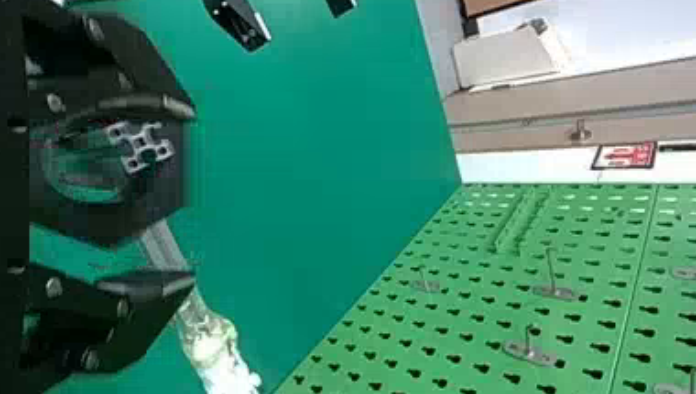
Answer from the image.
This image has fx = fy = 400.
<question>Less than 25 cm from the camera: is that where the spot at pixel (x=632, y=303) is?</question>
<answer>no</answer>
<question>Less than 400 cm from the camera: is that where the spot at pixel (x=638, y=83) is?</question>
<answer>yes</answer>
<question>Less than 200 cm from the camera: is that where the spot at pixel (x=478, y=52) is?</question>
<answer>no</answer>
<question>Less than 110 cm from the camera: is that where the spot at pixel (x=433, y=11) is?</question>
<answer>no</answer>
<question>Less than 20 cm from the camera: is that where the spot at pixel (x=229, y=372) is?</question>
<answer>no</answer>
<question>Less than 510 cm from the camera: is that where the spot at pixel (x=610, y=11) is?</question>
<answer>yes</answer>
